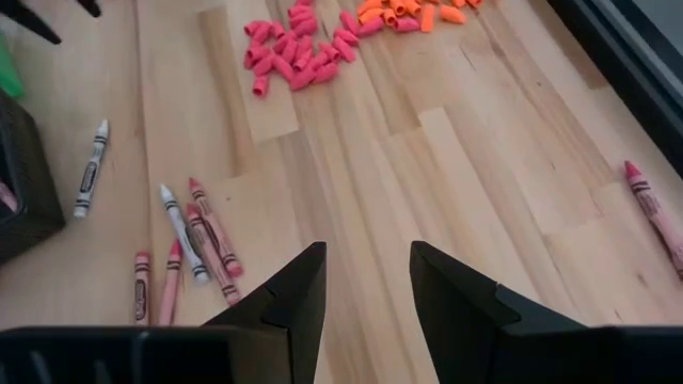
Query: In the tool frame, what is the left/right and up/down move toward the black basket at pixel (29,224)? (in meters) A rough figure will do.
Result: 0.24 m left / 0.06 m down
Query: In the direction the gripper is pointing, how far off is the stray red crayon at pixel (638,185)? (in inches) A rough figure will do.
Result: 5 in
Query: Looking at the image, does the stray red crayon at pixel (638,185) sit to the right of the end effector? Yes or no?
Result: yes
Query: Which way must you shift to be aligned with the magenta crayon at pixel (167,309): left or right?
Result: left
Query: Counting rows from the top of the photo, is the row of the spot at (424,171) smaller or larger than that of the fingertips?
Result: smaller
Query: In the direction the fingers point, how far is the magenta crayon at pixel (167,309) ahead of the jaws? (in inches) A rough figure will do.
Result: 4 in
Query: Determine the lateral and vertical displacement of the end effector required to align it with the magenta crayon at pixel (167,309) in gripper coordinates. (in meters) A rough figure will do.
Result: 0.13 m left / 0.11 m down
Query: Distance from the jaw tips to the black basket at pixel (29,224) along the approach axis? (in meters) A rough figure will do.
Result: 0.14 m
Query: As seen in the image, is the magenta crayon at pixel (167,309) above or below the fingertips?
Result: below
